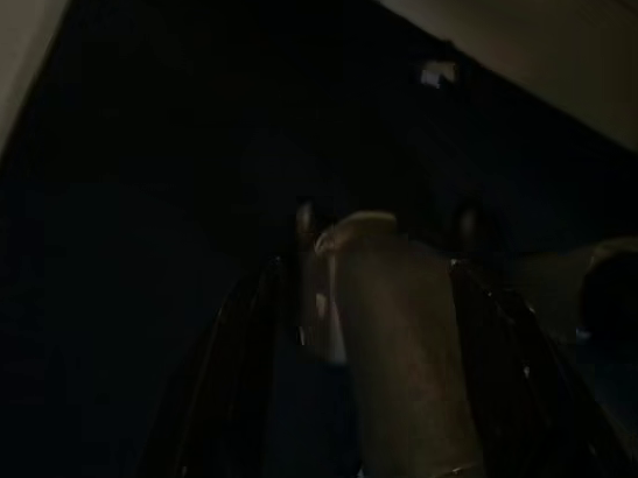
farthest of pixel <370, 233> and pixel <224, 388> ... pixel <370, 233>
